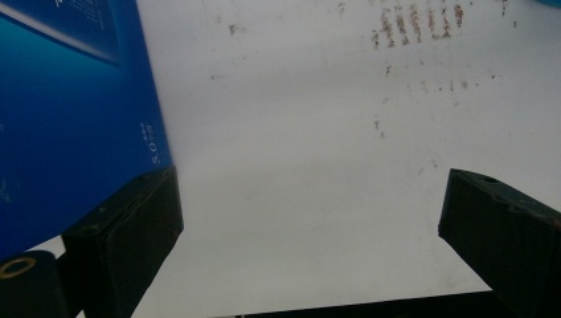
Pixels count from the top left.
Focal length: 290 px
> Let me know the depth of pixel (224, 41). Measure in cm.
24.0 centimeters
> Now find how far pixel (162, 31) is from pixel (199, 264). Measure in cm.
21.1 centimeters
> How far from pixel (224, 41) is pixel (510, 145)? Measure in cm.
25.4 centimeters
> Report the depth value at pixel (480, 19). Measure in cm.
22.5 centimeters
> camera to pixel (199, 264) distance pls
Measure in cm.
27.0 centimeters
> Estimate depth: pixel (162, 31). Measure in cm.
24.1 centimeters
